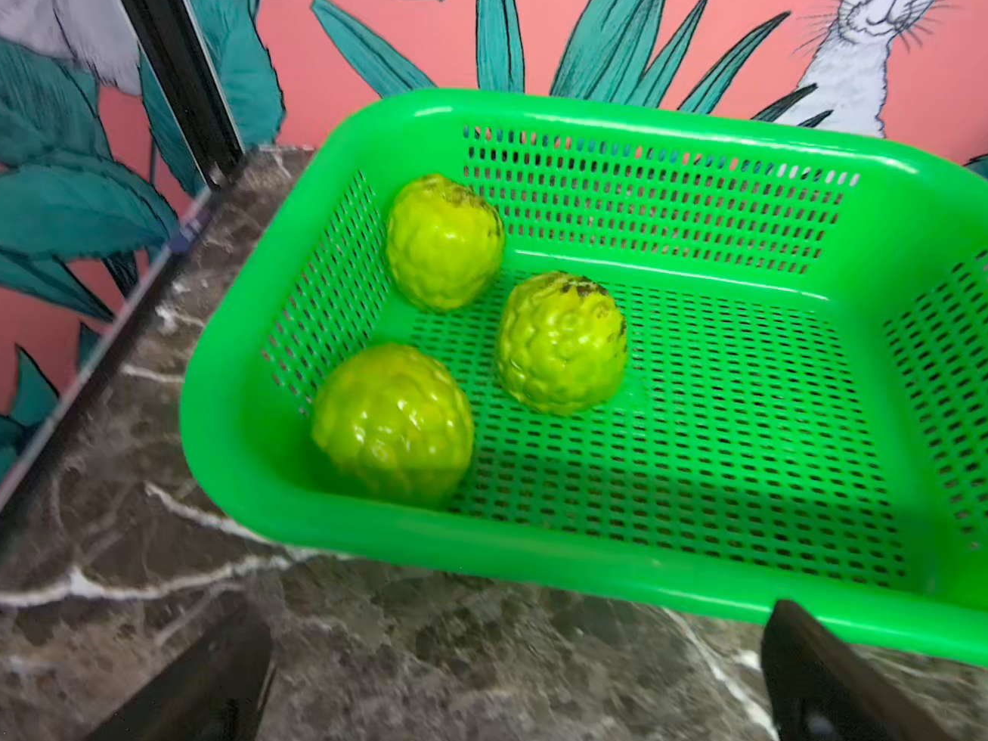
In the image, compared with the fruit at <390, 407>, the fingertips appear lower.
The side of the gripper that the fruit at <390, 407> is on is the left.
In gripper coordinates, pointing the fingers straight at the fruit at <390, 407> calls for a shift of 50 millimetres to the left and 29 millimetres down.
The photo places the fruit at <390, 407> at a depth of 209 millimetres.
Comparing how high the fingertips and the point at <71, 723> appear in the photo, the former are higher.
